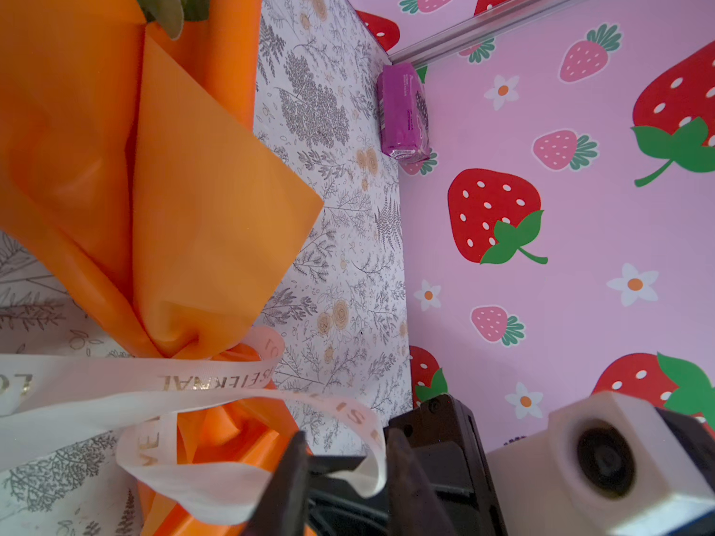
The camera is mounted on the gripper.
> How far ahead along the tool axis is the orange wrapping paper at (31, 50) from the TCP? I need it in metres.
0.098 meters.
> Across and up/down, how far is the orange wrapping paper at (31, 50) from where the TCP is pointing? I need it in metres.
0.131 meters to the left / 0.104 meters up.
